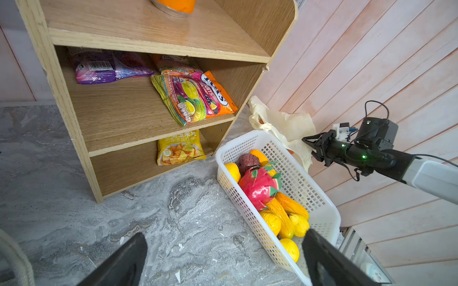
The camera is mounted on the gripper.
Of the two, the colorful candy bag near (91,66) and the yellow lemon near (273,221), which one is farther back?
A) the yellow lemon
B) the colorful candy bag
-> A
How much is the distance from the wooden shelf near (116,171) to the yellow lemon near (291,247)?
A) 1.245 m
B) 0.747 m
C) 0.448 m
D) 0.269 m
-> C
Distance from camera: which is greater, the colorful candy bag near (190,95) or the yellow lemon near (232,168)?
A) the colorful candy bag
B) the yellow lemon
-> B
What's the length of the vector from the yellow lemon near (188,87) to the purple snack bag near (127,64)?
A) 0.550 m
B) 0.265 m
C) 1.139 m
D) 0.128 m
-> D
